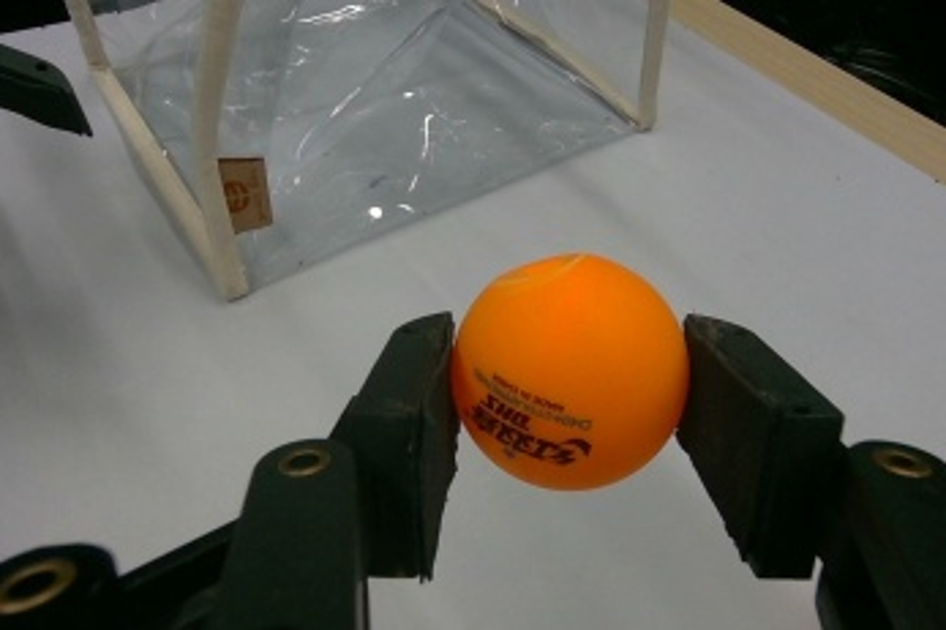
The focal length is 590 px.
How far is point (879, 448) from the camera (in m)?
0.068
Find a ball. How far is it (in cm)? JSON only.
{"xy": [571, 369], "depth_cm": 7.3}
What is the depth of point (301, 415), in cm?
22.4
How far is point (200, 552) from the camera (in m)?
0.064
